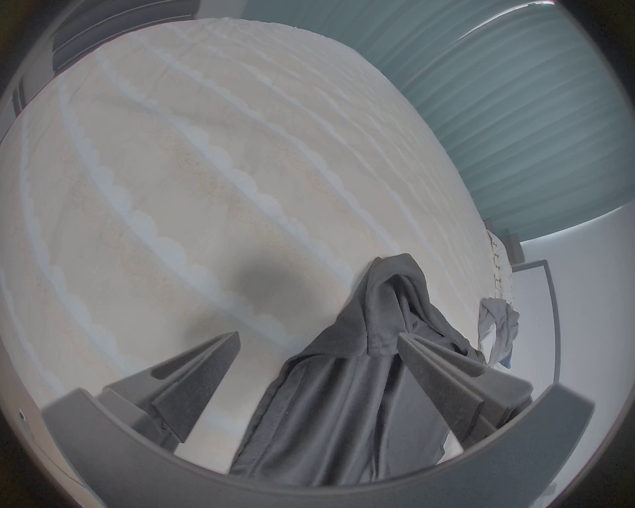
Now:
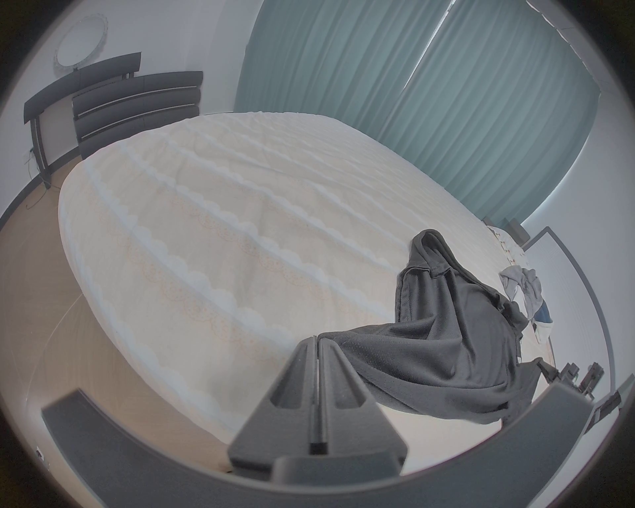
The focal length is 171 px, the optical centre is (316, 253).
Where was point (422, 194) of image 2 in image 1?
[428, 172]
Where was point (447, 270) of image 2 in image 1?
[403, 345]
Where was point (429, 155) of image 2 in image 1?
[454, 129]
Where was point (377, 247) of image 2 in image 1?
[268, 289]
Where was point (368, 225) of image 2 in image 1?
[275, 229]
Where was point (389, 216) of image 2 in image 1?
[345, 205]
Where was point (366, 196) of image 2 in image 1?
[314, 157]
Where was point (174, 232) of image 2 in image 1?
out of view
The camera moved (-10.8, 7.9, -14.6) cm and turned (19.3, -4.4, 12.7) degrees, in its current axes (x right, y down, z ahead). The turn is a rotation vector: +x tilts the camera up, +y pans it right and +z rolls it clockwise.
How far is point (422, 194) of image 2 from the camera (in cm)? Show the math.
Match in image 1: (428, 172)
Lens distortion: too large to triangulate
Estimated depth ≈ 57.3 cm
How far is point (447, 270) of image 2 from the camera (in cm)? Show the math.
Match in image 1: (403, 345)
Lens distortion: too large to triangulate
Estimated depth ≈ 24.7 cm
